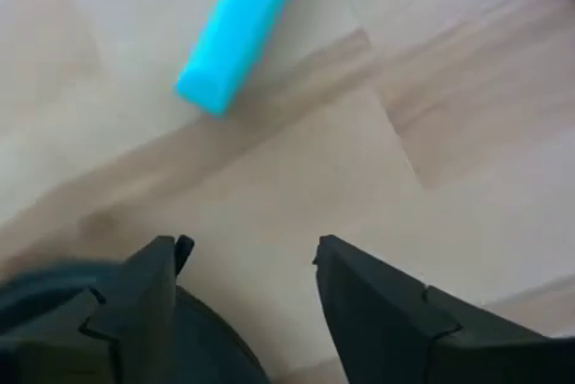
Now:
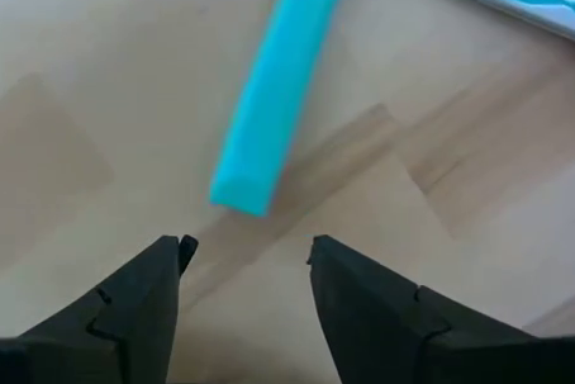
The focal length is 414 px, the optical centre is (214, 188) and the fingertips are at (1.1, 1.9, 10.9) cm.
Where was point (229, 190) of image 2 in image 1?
[191, 85]
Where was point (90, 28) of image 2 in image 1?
out of view
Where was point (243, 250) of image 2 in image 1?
[211, 158]
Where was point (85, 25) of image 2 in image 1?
out of view
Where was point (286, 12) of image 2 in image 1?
out of view
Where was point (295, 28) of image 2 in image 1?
out of view
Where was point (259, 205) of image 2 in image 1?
[215, 103]
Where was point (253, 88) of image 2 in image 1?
out of view
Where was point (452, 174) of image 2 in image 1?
[430, 116]
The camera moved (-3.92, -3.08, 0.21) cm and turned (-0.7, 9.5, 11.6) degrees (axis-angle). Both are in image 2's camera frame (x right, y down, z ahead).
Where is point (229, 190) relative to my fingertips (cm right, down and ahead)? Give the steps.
Same point in image 1: (191, 85)
Lens distortion: small
With the camera's turn undone = (191, 85) rotated by (0.7, -9.5, -11.6) degrees = (99, 91)
Disparity in x = 99 - 229 = -130 px
Pixels from centre = 99 - 214 = -115 px
Depth = (focal length × move right - pixels from centre × move ahead) / disparity = (414 × (-3.92) - (-115) × 0.21) / (-130) = (-1622.88 - (-24.15)) / (-130) = -1598.73 / (-130) = 12.3 cm
Right of the camera = (x - centre x) × depth / focal length = (229 - 214) × 12.3 / 414 = 0.4 cm
Down from the camera = (y - centre y) × depth / focal length = (190 - 188) × 12.3 / 414 = 0.1 cm
From the fingertips = (right, down, depth) - fingertips = (0.4, 0.1, 12.3) - (1.1, 1.9, 10.9) = (-0.7, -1.8, 1.4) cm
Between the fingers? no
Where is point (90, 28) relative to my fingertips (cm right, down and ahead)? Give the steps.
Same point in image 1: out of view, so can't triangulate
Depth by eye ≈ 12.7 cm
Right of the camera = (x - centre x) × depth / focal length = (90 - 214) × 12.7 / 414 = -3.8 cm
Down from the camera = (y - centre y) × depth / focal length = (28 - 188) × 12.7 / 414 = -4.9 cm
From the fingertips = (right, down, depth) - fingertips = (-3.8, -4.9, 12.7) - (1.1, 1.9, 10.9) = (-4.9, -6.8, 1.8) cm
Between the fingers? no
